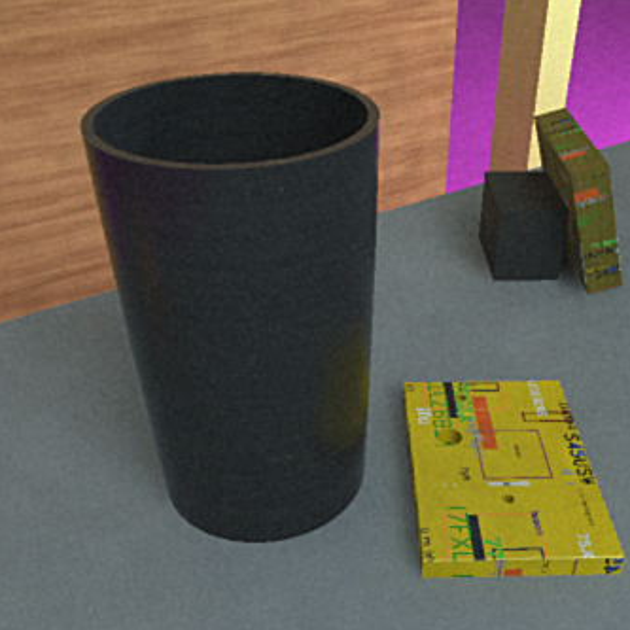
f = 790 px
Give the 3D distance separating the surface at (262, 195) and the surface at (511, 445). about 6.8 inches
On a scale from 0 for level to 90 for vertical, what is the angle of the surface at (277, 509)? about 87°
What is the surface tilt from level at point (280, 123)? about 89°
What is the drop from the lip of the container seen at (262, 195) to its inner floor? about 5.9 inches
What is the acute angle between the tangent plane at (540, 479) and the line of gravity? about 90°
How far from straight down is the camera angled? about 58°
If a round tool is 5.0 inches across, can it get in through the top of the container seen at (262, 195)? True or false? false
